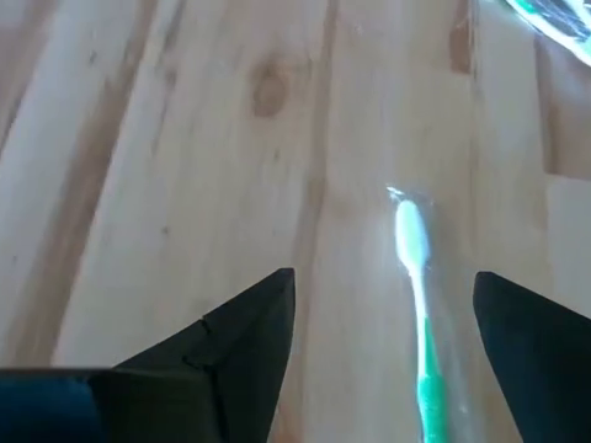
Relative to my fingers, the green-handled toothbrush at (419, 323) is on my right.
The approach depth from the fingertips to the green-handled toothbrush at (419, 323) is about 6 cm.
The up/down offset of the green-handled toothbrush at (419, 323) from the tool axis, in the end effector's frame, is 5 cm down.
